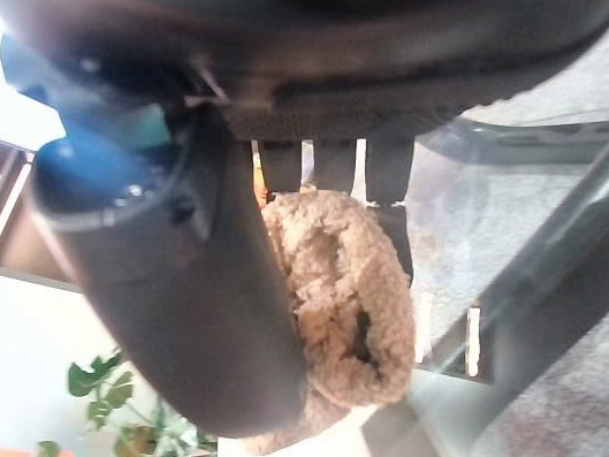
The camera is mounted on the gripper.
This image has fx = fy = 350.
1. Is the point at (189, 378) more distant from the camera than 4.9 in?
no
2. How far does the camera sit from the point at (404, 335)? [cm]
8.3 cm
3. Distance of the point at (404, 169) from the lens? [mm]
106 mm
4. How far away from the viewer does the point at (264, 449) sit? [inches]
3.9 in
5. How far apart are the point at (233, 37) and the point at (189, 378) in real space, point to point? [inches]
2.7 in
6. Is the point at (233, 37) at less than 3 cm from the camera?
no
